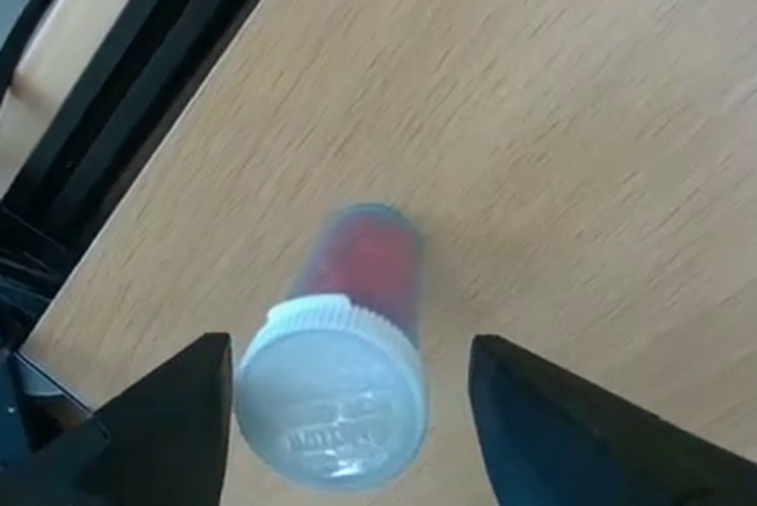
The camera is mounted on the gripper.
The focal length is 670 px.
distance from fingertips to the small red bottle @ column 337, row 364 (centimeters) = 2.2
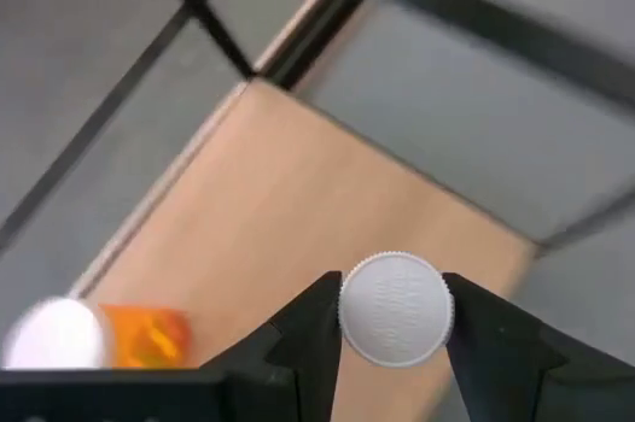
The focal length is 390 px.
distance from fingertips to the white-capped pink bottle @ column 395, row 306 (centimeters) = 2.3
